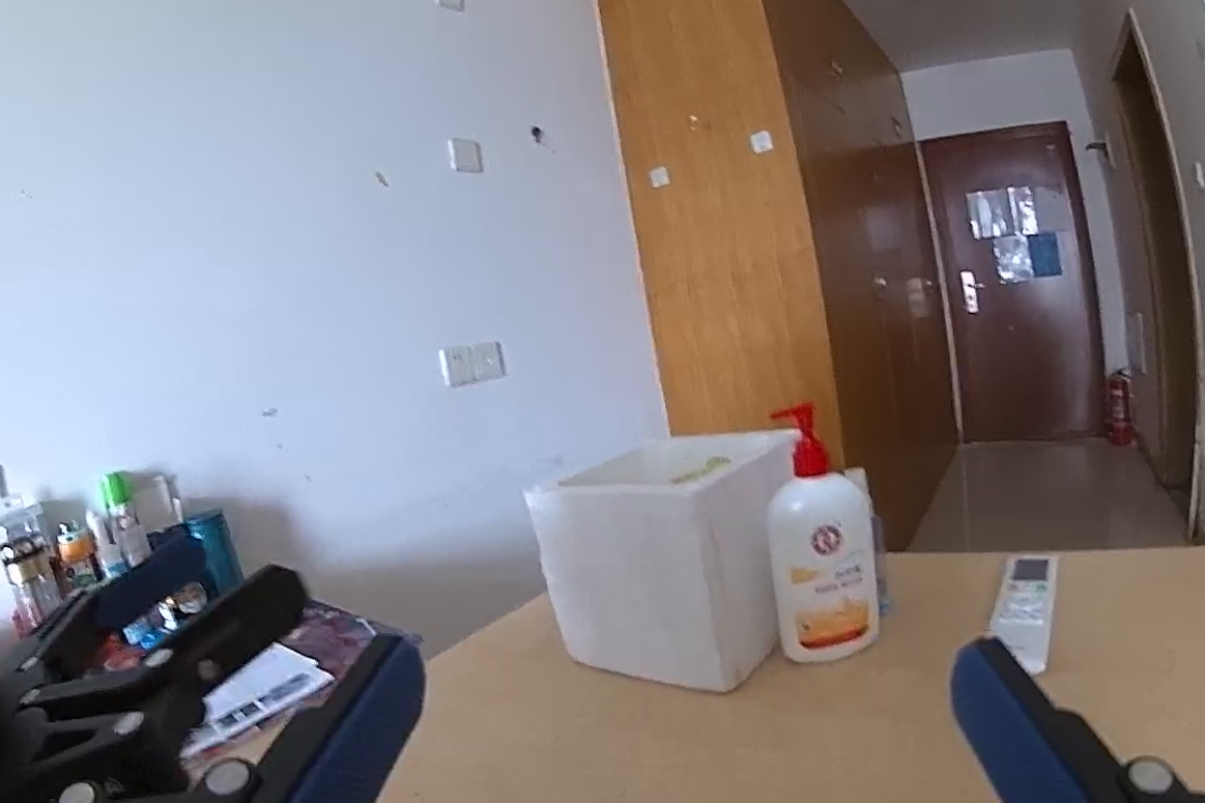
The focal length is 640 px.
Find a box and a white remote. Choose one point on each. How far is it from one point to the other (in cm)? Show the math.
Box: pixel (653, 564), depth ≈ 44.8 cm
White remote: pixel (1022, 620), depth ≈ 42.0 cm
Offset across the image ≈ 28.0 cm
Depth offset = 44.8 - 42.0 = 2.8 cm
Distance = √(offset across the image² + depth offset²) = √(28.0² + 2.8²) = 28.1 cm
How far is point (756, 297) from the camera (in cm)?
184.3
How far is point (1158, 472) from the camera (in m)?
2.544
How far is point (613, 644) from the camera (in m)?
0.497
